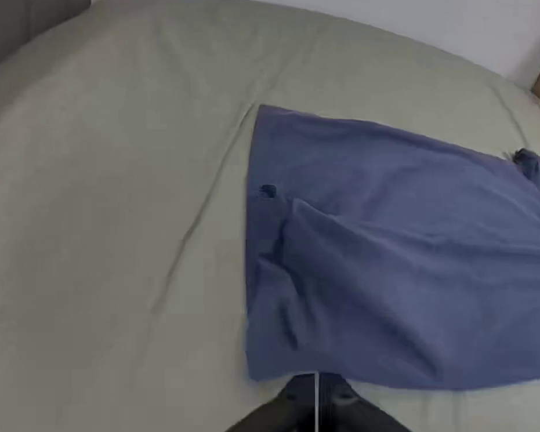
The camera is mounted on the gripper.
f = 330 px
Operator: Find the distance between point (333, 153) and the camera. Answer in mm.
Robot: 373 mm
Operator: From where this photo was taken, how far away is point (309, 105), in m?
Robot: 0.442 m
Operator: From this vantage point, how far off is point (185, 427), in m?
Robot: 0.176 m
